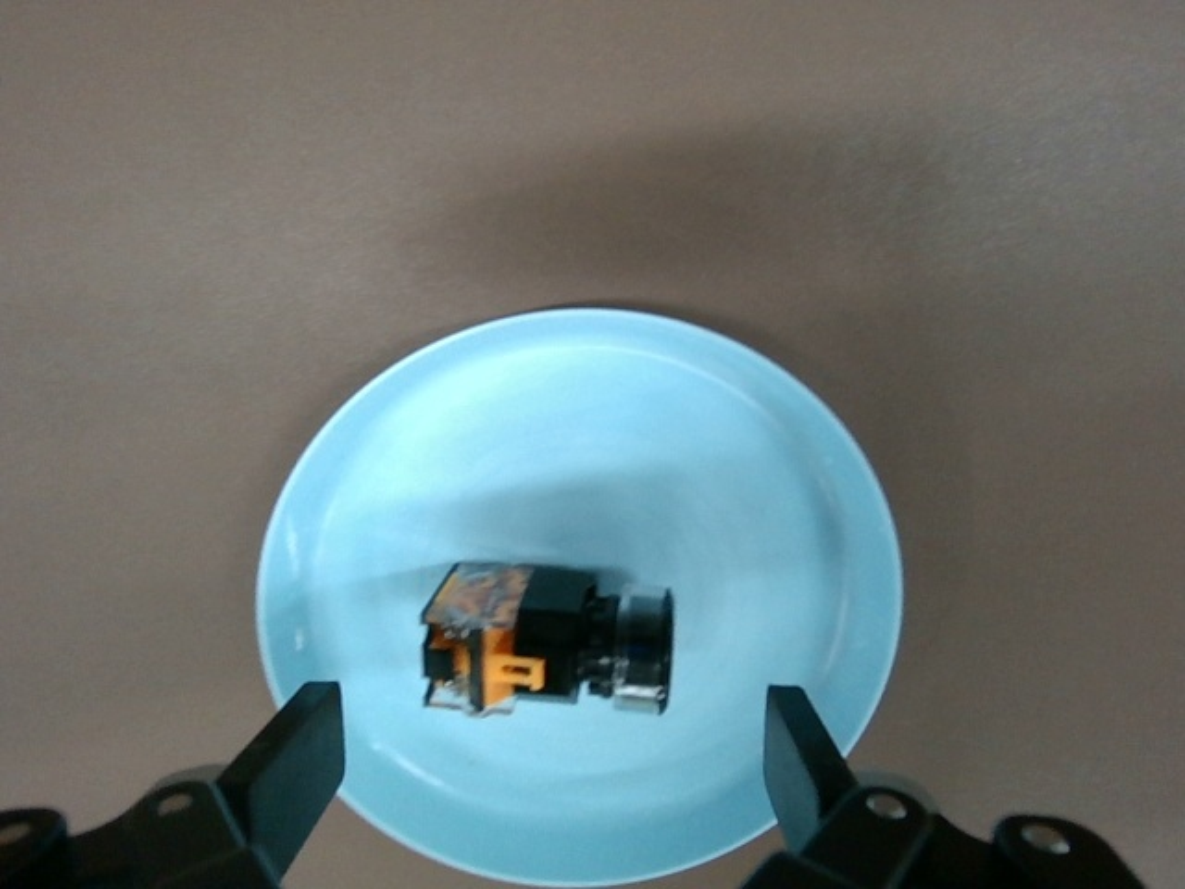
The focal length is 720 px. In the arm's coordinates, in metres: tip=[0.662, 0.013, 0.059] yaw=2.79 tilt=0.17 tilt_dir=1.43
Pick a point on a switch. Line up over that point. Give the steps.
Switch: pixel (547, 639)
Spot straight below the gripper: (555, 670)
Gap right in the picture ~ -0.002 m
Gap up in the picture ~ 0.008 m
Picture right, in the arm's axes = (cos(yaw), sin(yaw)) = (cos(2.79), sin(2.79)) = (-0.939, 0.344)
Picture up, in the arm's axes = (-sin(yaw), cos(yaw)) = (-0.344, -0.939)
Move = gap right * picture right + gap up * picture up = -0.002 * (-0.939, 0.344) + 0.008 * (-0.344, -0.939) = (-0.001, -0.008) m
Target = tip + move = (0.662, 0.013) + (-0.001, -0.008) = (0.661, 0.005) m
Length of the move = sqrt((-0.001)**2 + (-0.008)**2) = 0.008 m
Lined up before moving (within 0.02 m)? 0.008 < 0.02, so yes
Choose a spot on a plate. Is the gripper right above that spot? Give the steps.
Plate: pixel (593, 426)
Spot straight below the gripper: (555, 670)
Gap right in the picture ~ 0.012 m
Gap up in the picture ~ 0.058 m
Picture right, in the arm's axes = (cos(yaw), sin(yaw)) = (cos(2.79), sin(2.79)) = (-0.939, 0.344)
Picture up, in the arm's axes = (-sin(yaw), cos(yaw)) = (-0.344, -0.939)
Move = gap right * picture right + gap up * picture up = 0.012 * (-0.939, 0.344) + 0.058 * (-0.344, -0.939) = (-0.031, -0.050) m
Target = tip + move = (0.662, 0.013) + (-0.031, -0.050) = (0.631, -0.037) m
Length of the move = sqrt((-0.031)**2 + (-0.050)**2) = 0.059 m
Lined up (within 0.02 m)? 0.059 >= 0.02, so no
